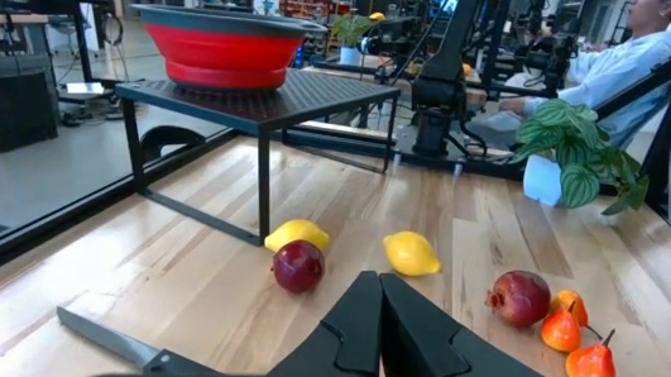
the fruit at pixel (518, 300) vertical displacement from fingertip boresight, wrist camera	Down: 12.5 centimeters.
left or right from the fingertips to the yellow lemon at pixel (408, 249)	Right.
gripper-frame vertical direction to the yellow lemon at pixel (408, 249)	Down.
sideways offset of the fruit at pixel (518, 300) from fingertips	Right: 14.4 centimeters.
